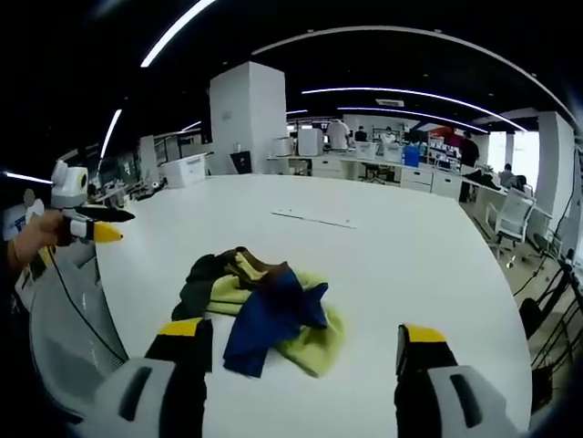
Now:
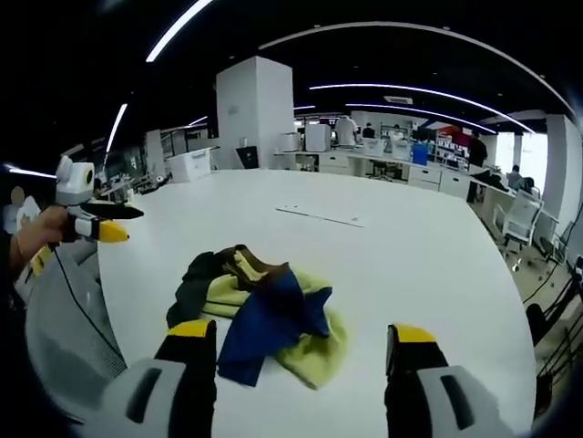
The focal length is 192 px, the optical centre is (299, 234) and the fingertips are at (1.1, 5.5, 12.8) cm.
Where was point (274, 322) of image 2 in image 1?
[276, 317]
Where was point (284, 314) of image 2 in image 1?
[285, 309]
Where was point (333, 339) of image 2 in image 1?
[331, 330]
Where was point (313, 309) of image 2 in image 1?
[311, 302]
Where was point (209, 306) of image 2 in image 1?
[213, 304]
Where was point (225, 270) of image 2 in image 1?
[227, 271]
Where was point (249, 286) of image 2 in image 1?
[250, 285]
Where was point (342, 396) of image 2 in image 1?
[343, 383]
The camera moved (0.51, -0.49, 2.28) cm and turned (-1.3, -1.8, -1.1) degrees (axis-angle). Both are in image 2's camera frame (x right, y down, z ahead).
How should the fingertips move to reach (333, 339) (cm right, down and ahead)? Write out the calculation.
Match in image 1: (331, 330)
Lens distortion: too large to triangulate
Depth ≈ 20.0 cm
Right of the camera ≈ 4.1 cm
Down from the camera ≈ 12.4 cm
Offset = (right, down, depth) − fingertips = (4.1, 12.4, 20.0) − (1.1, 5.5, 12.8) = (3.0, 6.9, 7.2) cm
If I closed now, would that point be between the fingertips? no
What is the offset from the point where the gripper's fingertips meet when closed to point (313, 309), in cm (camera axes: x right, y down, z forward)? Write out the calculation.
Match in image 1: (311, 302)
Lens distortion: small
Corrected for the turn = (311, 302) rotated by (1.3, 1.8, 1.1) degrees = (316, 298)
Parallax in y = 298 − 309 = -11 px
Pixels from centre = 298 − 234 = 64 px
Depth = (focal length × move down − pixels from centre × move ahead) ÷ parallax = (192 × (-0.49) − 64 × 2.28) ÷ (-11) = (-94.08 − 145.92) ÷ (-11) = -240 ÷ (-11) = 21.8 cm
Right of the camera ≈ 1.7 cm
Down from the camera ≈ 9.0 cm
Offset = (right, down, depth) − fingertips = (1.7, 9.0, 21.8) − (1.1, 5.5, 12.8) = (0.6, 3.5, 9.0) cm
If I closed now, would that point be between the fingertips? no
